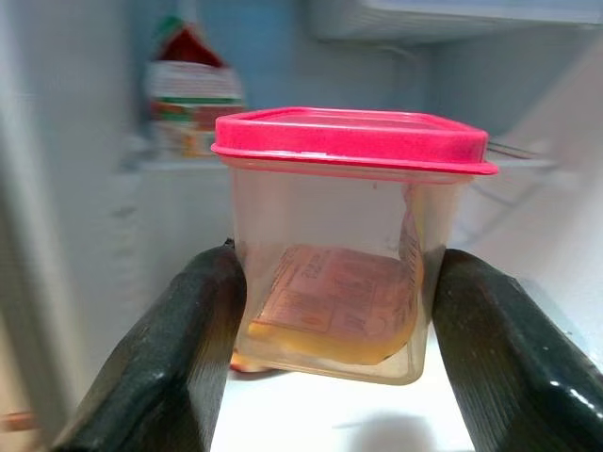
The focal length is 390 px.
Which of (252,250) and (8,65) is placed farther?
(8,65)

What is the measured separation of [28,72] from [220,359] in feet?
0.576

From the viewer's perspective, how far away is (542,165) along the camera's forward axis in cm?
32.8

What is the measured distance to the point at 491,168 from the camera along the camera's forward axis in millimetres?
76

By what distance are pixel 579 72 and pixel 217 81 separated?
27.5 centimetres

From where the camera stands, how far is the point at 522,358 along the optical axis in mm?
59

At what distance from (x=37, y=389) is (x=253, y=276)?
0.576ft

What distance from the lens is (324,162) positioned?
7.9cm

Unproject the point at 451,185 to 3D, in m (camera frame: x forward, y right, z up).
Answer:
(0.081, 0.031, 0.009)

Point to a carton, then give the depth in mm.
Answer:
(193, 109), 282 mm

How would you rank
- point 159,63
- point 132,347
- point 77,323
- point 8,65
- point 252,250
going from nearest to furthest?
point 132,347, point 252,250, point 8,65, point 77,323, point 159,63

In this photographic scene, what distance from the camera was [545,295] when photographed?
0.332 m

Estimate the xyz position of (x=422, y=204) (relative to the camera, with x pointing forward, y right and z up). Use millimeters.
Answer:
(84, 26, 5)

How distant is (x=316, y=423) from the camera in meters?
0.309

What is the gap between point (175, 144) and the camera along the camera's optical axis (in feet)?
0.956

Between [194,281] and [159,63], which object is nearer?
[194,281]

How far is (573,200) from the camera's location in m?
0.302
